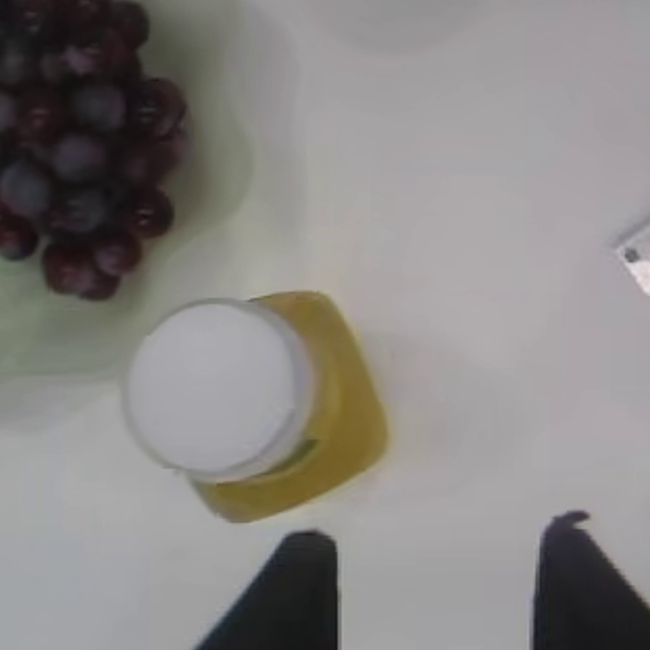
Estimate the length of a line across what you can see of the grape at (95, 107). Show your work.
Actual size ≈ 1.7 cm
Opposite edges: (71, 107), (123, 107)
Size in the image = 123 - 71 = 52 px
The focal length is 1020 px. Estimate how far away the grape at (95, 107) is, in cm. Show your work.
Depth = focal length × actual size / size in the image = 1020 × 1.7 / 52 = 33.3 cm
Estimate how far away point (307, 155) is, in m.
0.438
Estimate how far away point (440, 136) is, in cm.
43.7
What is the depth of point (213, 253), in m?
0.435
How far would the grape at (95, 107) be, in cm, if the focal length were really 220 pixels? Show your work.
Depth = focal length × actual size / size in the image = 220 × 1.7 / 52 = 7.2 cm
